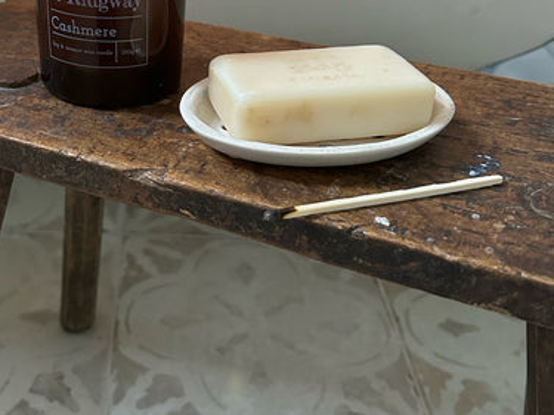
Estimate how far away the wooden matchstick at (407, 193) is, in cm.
33.4
